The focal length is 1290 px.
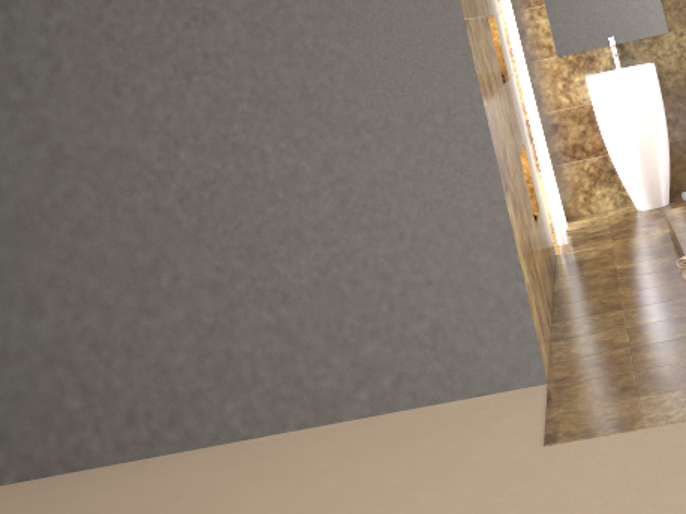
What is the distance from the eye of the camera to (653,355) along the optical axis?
17.6 ft

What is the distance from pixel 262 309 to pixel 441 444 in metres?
0.97

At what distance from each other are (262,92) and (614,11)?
13.5ft

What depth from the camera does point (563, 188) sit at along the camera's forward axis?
29.5ft

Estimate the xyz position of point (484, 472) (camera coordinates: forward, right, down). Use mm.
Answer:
(4543, 458, 658)

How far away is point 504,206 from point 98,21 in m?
1.83

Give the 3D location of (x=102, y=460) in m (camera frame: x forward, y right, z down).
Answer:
(5.72, -0.97, 0.77)

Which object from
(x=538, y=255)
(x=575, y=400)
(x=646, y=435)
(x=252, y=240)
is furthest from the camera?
(x=538, y=255)

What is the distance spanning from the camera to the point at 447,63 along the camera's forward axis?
204 inches

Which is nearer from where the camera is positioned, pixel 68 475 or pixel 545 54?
pixel 68 475

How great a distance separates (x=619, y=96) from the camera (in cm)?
838

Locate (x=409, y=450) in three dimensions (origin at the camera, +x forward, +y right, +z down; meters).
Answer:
(4.96, 0.24, 0.65)

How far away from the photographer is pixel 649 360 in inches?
209

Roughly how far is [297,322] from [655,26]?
4.31 metres

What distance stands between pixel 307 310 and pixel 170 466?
78 cm

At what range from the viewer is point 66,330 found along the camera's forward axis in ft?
18.5

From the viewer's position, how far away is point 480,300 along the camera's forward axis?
533 cm

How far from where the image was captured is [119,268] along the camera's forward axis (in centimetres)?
557

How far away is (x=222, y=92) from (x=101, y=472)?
1561mm

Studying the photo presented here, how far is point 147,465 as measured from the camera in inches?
220

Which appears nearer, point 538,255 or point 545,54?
point 538,255

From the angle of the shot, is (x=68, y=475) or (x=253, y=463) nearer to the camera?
(x=253, y=463)

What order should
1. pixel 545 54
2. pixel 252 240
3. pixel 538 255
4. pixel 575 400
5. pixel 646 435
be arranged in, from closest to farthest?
pixel 646 435
pixel 575 400
pixel 252 240
pixel 538 255
pixel 545 54
